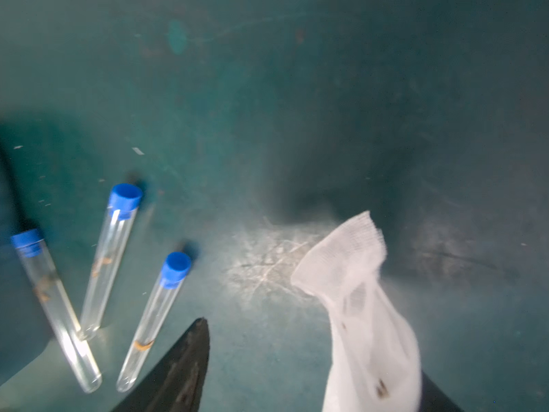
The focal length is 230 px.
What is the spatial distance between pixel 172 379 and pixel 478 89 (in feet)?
0.484

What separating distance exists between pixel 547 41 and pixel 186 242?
188mm

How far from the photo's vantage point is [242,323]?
158 mm

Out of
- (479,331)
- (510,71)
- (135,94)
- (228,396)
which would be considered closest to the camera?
(510,71)

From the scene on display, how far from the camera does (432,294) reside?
11.2 cm

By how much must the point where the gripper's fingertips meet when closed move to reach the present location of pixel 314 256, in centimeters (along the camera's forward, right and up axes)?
(3.1, 1.5, 2.4)

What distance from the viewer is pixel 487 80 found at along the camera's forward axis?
85mm

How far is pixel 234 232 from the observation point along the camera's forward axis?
0.463 feet

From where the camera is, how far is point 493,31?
81mm

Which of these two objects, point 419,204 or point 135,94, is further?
point 135,94

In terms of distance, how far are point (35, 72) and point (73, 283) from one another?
161 millimetres

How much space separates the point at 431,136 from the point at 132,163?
0.169 meters

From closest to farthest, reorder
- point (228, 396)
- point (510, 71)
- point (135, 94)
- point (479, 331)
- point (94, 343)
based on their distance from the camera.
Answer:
point (510, 71)
point (479, 331)
point (135, 94)
point (228, 396)
point (94, 343)

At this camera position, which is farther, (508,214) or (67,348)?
(67,348)

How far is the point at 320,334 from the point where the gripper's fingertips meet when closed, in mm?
54

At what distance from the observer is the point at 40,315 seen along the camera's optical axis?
9.34 inches

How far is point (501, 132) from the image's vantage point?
8.7 cm

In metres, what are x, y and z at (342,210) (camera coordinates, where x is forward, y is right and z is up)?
(0.116, 0.035, -0.002)

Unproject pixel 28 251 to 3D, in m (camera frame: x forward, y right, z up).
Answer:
(0.204, -0.212, -0.036)

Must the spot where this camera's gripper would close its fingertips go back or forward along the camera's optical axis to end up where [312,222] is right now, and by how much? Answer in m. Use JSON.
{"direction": "forward", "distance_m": 0.028}

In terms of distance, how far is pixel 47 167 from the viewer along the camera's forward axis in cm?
18.3

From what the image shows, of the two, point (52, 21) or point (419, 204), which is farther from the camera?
point (52, 21)

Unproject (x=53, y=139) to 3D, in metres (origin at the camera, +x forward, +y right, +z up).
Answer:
(0.173, -0.163, 0.046)

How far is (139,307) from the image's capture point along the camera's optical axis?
0.624ft

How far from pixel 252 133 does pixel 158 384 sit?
102mm

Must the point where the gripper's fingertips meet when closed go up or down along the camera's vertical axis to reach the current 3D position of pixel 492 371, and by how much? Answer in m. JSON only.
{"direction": "down", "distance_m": 0.027}
